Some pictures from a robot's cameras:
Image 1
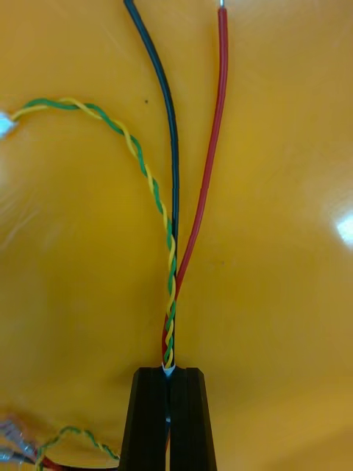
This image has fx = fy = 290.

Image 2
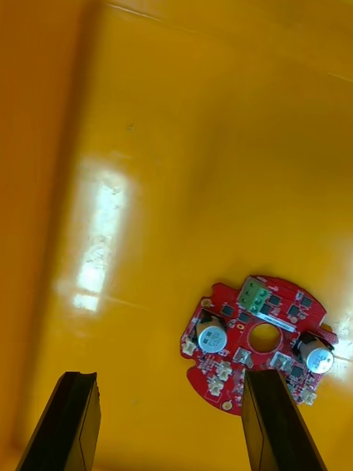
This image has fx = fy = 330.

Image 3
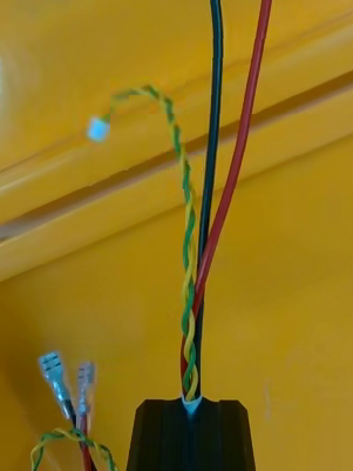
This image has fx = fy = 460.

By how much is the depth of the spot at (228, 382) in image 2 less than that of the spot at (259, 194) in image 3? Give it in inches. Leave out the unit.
1.4
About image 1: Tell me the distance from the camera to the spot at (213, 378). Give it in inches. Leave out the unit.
4.5
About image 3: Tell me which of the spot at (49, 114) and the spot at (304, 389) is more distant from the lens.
spot at (304, 389)
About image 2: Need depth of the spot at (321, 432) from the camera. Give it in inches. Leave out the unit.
9.0
